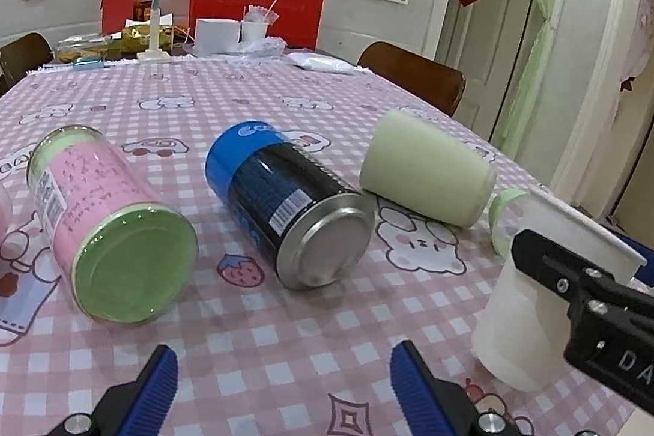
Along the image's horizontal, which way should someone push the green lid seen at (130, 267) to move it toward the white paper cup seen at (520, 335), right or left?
right
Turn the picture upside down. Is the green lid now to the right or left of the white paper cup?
right
